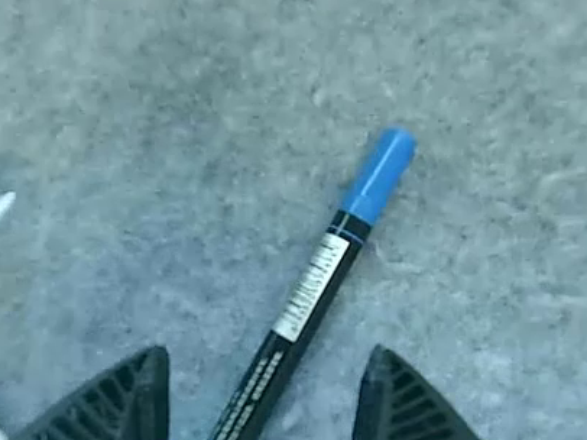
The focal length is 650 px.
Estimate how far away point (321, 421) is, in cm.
16.5
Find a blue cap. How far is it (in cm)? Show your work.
Pixel: (379, 175)
Edge pixels: (356, 216), (404, 130)
Apparent size = sqrt((404 - 356)^2 + (216 - 130)^2) = 98 px
Actual size: about 2.7 cm
Depth = focal length * actual size / apparent size = 650 * 2.7 / 98 = 17.9 cm
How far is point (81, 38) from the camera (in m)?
0.25
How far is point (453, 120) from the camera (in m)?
0.18
